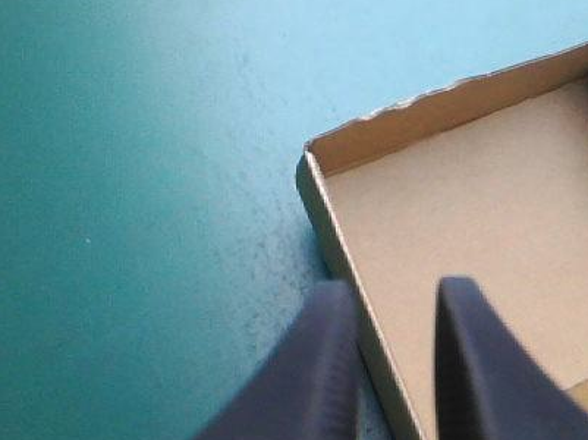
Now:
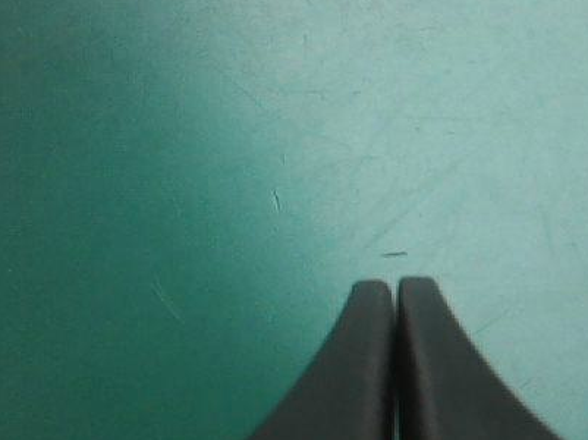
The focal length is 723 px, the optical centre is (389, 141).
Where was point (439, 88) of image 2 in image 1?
out of view
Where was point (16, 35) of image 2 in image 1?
out of view
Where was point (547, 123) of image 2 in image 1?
out of view
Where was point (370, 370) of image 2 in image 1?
on the gripper
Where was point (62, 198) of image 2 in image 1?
out of view
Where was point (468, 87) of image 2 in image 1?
out of view
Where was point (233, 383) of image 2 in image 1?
out of view
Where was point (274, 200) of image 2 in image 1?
out of view
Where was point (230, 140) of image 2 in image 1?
out of view
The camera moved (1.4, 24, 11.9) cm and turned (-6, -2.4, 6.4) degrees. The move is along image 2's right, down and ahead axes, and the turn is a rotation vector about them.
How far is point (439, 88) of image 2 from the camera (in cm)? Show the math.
Same point in image 1: out of view, so can't triangulate
Depth by eye ≈ 29.0 cm
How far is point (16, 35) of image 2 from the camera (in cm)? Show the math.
Same point in image 1: out of view, so can't triangulate
Depth by eye ≈ 29.3 cm
